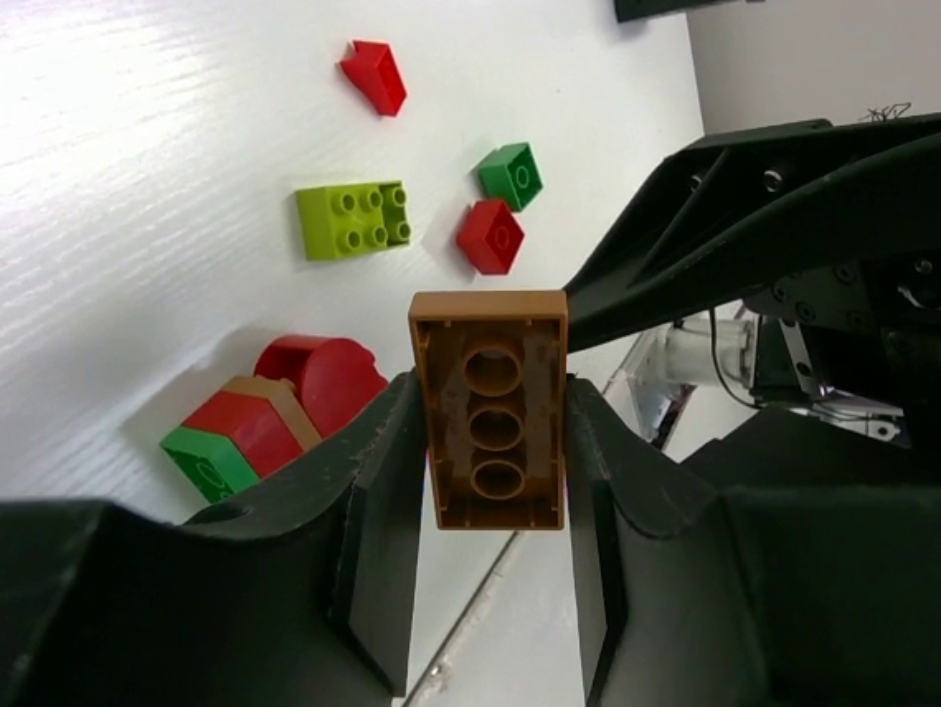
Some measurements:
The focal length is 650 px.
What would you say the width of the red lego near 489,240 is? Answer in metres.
Looks like 0.04 metres.
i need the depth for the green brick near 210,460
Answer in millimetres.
Roughly 219 millimetres.
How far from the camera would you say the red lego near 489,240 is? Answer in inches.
14 inches, roughly.
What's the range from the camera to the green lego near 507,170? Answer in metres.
Around 0.38 metres.
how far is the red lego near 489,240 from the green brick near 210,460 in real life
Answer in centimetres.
approx 19 centimetres
